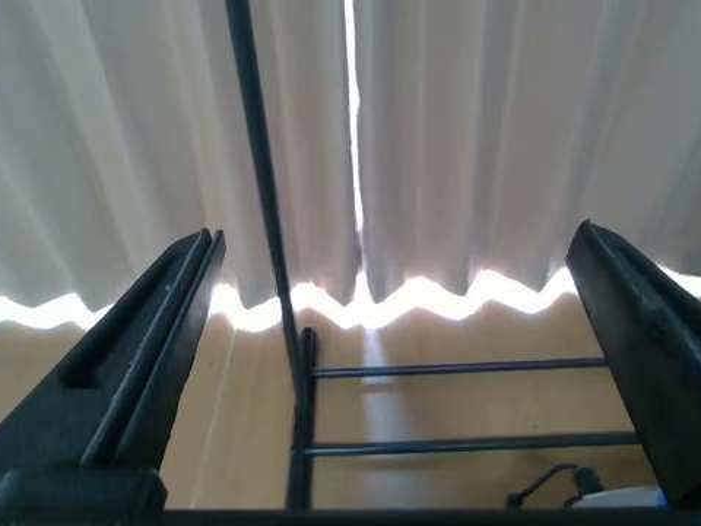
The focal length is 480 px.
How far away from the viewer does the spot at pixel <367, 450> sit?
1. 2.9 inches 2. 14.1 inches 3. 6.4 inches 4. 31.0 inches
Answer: 4
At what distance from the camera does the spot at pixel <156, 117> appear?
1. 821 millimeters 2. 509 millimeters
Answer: 1
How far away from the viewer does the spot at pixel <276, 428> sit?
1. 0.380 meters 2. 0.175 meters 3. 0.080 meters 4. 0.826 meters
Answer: 4
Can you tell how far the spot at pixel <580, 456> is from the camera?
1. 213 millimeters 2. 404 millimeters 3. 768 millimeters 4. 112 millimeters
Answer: 3
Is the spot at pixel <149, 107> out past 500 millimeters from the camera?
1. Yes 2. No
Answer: 1
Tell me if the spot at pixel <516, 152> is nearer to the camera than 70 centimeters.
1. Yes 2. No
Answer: 2
